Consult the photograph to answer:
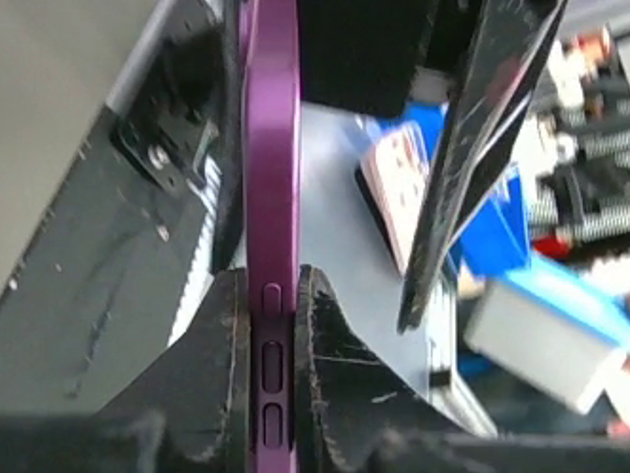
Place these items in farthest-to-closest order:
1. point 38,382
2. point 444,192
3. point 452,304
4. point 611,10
point 452,304, point 611,10, point 38,382, point 444,192

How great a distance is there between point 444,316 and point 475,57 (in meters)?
0.802

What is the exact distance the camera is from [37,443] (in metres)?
0.034

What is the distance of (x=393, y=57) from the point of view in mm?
215

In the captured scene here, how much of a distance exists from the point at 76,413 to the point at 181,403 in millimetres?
333

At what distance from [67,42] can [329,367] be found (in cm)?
41.9

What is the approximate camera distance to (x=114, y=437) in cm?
3.4

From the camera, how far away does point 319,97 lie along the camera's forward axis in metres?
0.229

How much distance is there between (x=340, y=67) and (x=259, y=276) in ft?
0.411

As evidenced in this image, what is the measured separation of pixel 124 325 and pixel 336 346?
13.89 inches

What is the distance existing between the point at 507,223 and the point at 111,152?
79.7 cm

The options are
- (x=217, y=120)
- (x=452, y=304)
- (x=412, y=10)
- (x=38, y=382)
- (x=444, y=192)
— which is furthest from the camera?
(x=452, y=304)

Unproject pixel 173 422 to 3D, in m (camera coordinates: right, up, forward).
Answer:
(-0.014, -0.019, 0.075)

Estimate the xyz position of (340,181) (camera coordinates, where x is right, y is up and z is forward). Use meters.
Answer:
(0.026, 0.058, 0.782)

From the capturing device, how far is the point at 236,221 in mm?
176

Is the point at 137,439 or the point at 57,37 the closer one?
the point at 137,439

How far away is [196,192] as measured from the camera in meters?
0.533

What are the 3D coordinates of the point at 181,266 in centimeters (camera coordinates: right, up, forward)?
(-9.0, -2.0, 49.7)

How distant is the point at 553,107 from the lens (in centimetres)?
145.9

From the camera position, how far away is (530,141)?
1.441 meters

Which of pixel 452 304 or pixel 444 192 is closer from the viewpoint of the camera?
pixel 444 192

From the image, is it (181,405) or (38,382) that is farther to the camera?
(38,382)

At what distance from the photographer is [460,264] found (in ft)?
3.407
